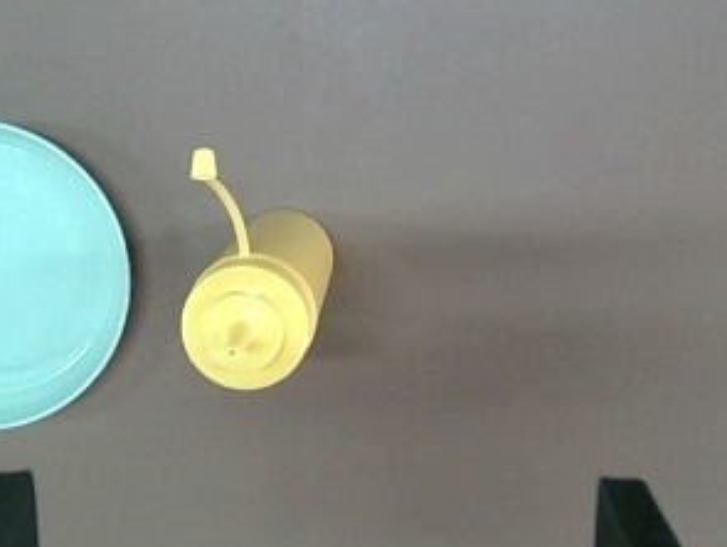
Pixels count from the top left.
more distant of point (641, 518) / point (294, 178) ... point (294, 178)
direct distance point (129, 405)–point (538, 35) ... 14.1 in
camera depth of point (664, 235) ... 23.8 in
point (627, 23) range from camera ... 22.7 in
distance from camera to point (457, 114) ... 23.4 in
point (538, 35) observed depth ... 22.9 in
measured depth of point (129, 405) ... 25.4 in
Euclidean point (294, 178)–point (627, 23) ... 9.1 in
